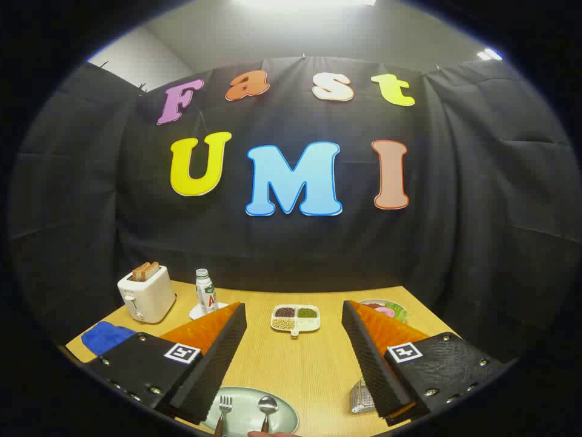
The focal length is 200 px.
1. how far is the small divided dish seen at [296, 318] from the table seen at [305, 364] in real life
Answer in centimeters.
approximately 20.9 centimeters
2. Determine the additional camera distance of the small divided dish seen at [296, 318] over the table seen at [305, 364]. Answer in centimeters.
approximately 20.4 centimeters
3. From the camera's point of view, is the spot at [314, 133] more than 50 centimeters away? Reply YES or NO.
YES
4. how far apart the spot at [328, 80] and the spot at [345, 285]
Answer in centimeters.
approximately 109.2 centimeters
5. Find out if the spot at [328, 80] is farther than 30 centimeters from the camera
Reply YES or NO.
YES
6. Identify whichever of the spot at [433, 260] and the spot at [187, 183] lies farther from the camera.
the spot at [187, 183]
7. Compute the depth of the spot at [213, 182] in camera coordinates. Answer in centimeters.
approximately 80.1 centimeters
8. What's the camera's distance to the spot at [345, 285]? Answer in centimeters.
approximately 76.4 centimeters
